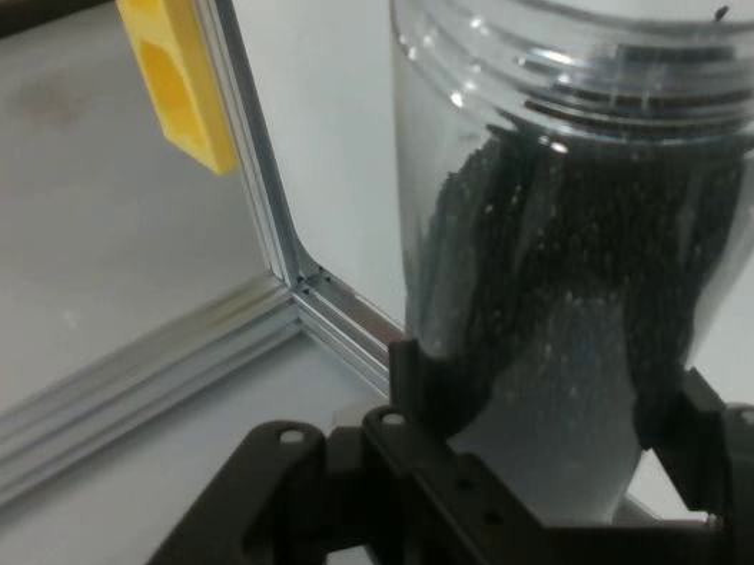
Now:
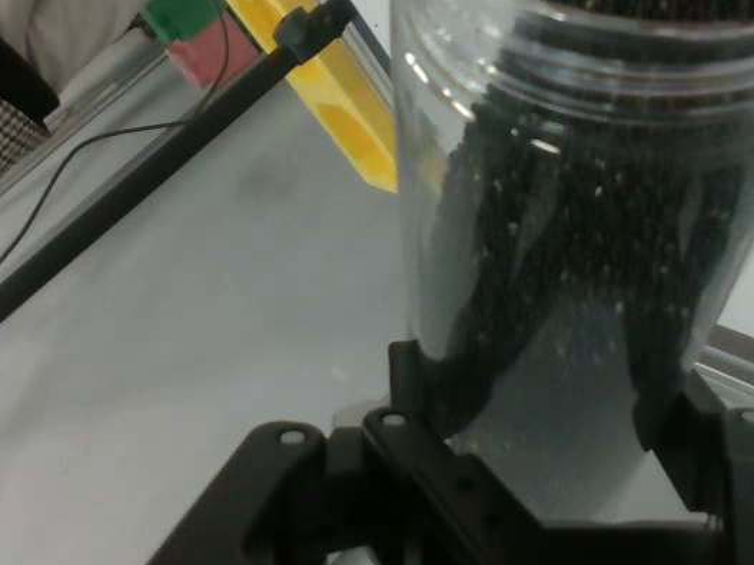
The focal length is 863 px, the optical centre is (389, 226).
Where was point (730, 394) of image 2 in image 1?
hidden
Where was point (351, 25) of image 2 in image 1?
out of view
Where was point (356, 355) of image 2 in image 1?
[95, 304]
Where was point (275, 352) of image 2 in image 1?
[5, 276]
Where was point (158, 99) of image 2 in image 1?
out of view
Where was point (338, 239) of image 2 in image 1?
[112, 183]
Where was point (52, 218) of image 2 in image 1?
out of view
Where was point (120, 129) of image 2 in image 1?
out of view
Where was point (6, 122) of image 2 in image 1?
out of view
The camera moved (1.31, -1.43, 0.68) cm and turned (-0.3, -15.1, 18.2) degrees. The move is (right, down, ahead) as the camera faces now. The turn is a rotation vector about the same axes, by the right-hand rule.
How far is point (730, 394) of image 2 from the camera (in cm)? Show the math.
Match in image 1: hidden, so can't triangulate
Depth ≈ 73.2 cm
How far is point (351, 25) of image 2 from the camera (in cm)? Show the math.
Match in image 1: out of view, so can't triangulate
Depth ≈ 80.3 cm
